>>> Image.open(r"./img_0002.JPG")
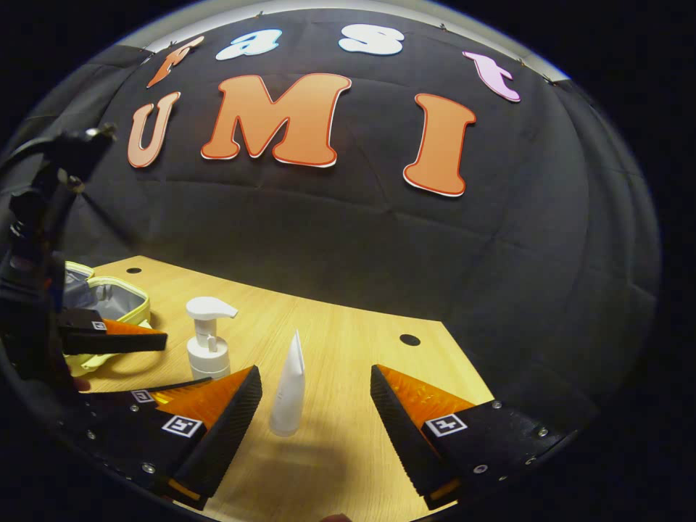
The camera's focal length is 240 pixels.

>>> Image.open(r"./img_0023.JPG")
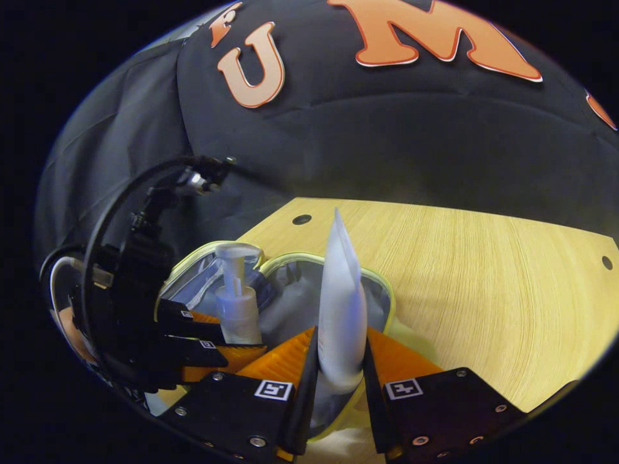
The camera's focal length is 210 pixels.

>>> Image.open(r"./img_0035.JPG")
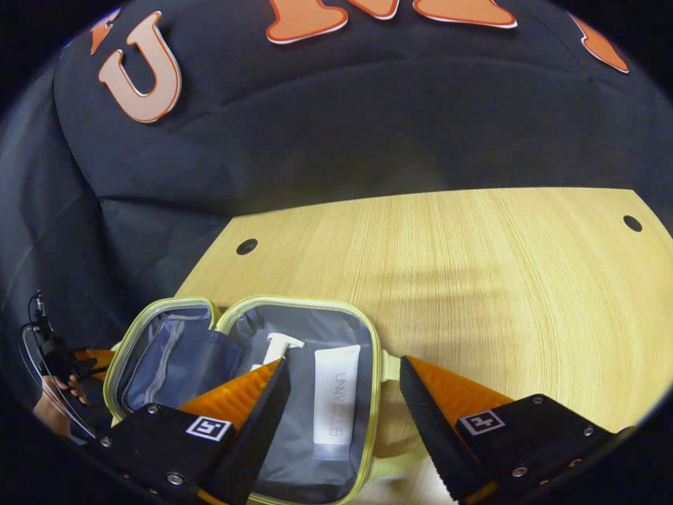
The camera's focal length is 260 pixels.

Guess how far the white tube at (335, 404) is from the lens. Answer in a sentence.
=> That's 8.7 inches.
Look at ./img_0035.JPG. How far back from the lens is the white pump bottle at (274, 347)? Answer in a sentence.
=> I'd estimate 11.1 inches.
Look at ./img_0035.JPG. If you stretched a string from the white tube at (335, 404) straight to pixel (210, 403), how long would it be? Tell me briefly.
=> Just about 6.9 inches.
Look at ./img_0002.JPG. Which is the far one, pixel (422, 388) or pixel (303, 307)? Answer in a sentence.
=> That would be pixel (303, 307).
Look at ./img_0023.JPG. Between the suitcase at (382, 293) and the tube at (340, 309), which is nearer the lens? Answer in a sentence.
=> The tube is nearer the lens.
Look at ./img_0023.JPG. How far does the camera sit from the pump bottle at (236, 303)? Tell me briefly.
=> 7.3 inches or so.
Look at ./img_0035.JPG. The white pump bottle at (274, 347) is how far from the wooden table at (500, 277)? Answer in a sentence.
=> That's roughly 12.6 inches.
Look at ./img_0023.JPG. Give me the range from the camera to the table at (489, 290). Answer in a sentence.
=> Its depth is about 8.6 inches.
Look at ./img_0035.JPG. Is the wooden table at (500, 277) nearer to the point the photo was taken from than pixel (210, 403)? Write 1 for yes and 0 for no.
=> 0
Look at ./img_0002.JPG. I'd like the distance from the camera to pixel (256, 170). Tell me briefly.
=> Approximately 19.6 inches.
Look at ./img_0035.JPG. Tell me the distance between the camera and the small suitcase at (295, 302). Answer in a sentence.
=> Its depth is about 11.4 inches.
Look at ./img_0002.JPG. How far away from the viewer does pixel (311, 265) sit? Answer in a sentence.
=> The camera is 23.3 inches from pixel (311, 265).
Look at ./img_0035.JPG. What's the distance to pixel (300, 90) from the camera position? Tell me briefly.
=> Around 12.5 inches.
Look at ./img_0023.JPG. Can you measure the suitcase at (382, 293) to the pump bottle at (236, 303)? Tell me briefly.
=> About 6.6 inches apart.
